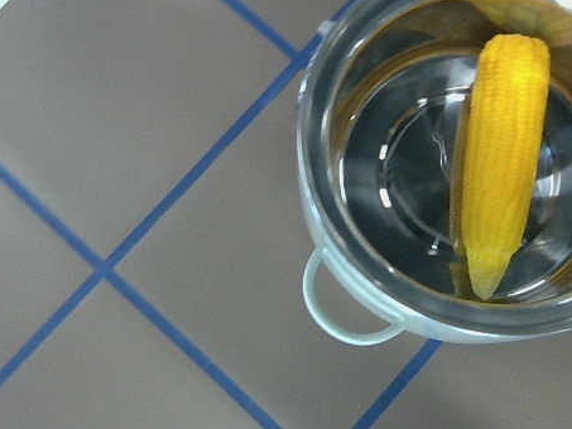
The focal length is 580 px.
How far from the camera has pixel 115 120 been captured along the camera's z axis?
0.512 meters

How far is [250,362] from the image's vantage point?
1.510 ft

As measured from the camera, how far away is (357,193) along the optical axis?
1.400ft

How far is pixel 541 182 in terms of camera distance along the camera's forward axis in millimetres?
417

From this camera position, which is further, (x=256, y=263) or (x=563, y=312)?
(x=256, y=263)

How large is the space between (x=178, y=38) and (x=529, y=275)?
349mm

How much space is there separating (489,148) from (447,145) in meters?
0.079

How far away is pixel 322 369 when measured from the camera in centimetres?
45.3

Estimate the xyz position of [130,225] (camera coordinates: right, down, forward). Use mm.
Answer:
(-129, 9, 492)

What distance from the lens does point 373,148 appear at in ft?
1.419

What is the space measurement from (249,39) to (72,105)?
0.163m

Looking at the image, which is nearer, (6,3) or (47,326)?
(47,326)

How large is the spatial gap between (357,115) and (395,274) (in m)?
0.144

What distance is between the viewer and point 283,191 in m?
0.483

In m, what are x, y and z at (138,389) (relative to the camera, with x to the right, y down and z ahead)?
(-0.118, 0.140, 0.466)

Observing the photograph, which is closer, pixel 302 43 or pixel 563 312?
pixel 563 312

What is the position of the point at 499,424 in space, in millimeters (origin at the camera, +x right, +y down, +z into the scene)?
(162, 160, 431)

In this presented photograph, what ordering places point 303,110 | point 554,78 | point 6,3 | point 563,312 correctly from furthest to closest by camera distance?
point 6,3
point 554,78
point 303,110
point 563,312

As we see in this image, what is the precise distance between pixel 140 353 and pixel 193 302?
5.9cm

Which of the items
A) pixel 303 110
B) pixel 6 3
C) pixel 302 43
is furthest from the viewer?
pixel 6 3

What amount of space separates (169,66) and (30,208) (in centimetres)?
16.9

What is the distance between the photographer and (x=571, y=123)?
40.4 centimetres

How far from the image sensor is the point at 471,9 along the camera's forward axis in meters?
0.385
